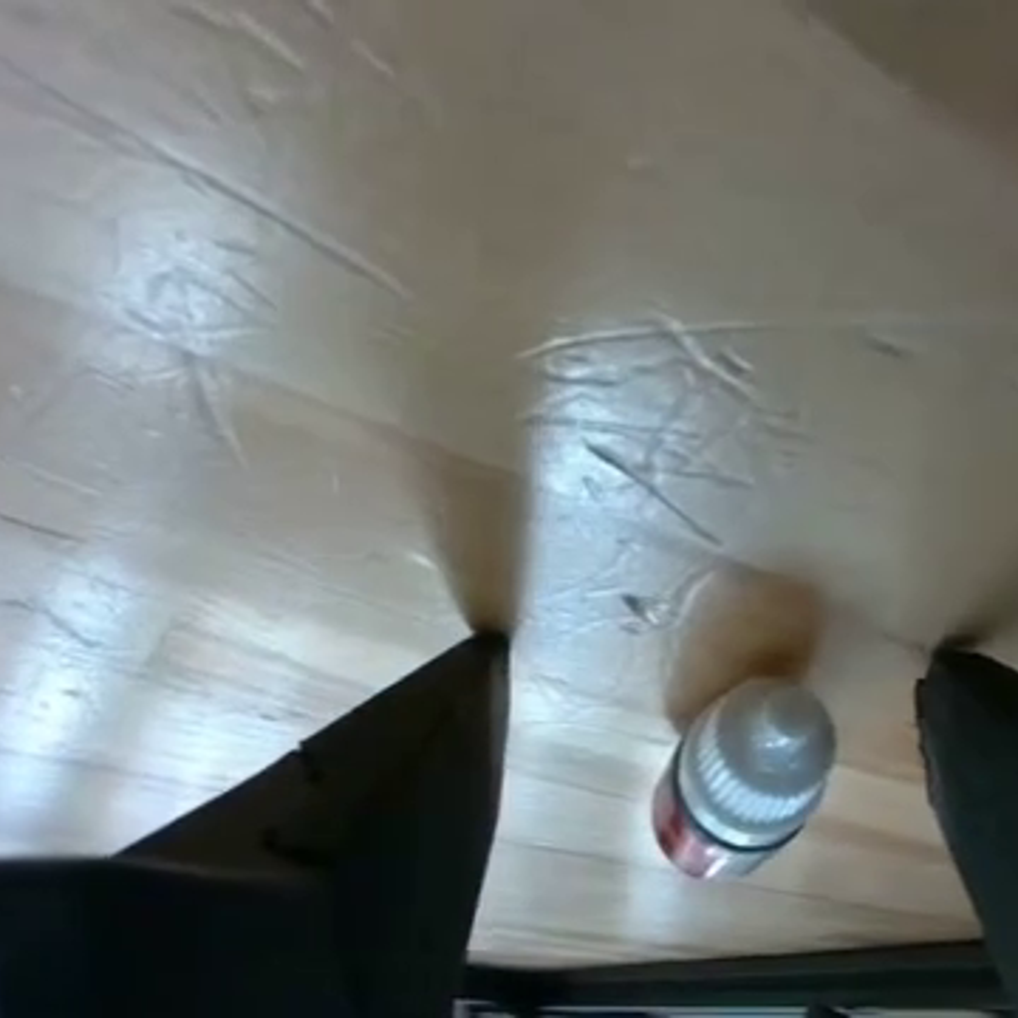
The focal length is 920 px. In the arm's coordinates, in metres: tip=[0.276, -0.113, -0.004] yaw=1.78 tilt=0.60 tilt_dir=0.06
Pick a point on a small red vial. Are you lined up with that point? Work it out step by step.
Small red vial: pixel (733, 793)
Going straight down, the gripper lands at: (720, 677)
Gap right in the picture ≈ 0.003 m
Gap up in the picture ≈ -0.007 m
Picture right, in the arm's axes = (cos(yaw), sin(yaw)) = (cos(1.78), sin(1.78)) = (-0.208, 0.978)
Picture up, in the arm's axes = (-sin(yaw), cos(yaw)) = (-0.978, -0.208)
Move = gap right · picture right + gap up · picture up = 0.003 · (-0.208, 0.978) + (-0.007) · (-0.978, -0.208) = (0.006, 0.004) m
New position = tip + move = (0.276, -0.113) + (0.006, 0.004) = (0.282, -0.109) m
Length of the move = √(0.006² + 0.004²) = 0.007 m
Lined up (within 0.02 m)? 0.007 < 0.02, so yes
